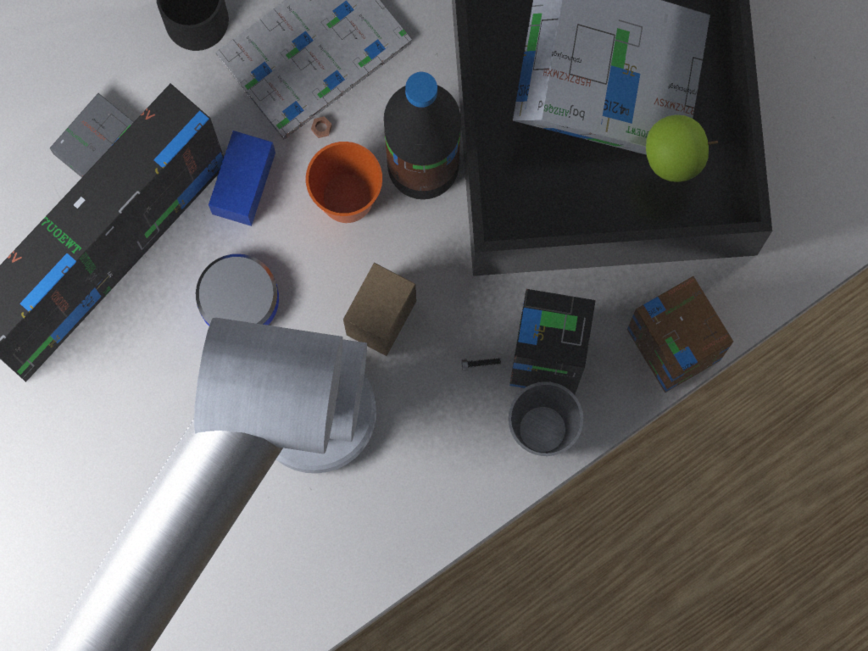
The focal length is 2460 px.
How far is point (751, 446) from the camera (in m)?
3.414
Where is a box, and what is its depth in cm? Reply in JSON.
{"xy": [679, 334], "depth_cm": 245.2}
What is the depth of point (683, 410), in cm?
342.3
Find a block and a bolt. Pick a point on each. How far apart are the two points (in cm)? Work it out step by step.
Block: at (242, 178), depth ≈ 255.5 cm
Bolt: at (480, 363), depth ≈ 255.8 cm
Offset across the image ≈ 31.3 cm
Depth offset = 255.8 - 255.5 = 0.3 cm
Total distance = sqrt(offset across the image^2 + depth offset^2) = sqrt(31.3^2 + 0.3^2) = 31.3 cm
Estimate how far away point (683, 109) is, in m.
2.554
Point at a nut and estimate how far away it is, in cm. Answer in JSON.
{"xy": [324, 132], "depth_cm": 260.1}
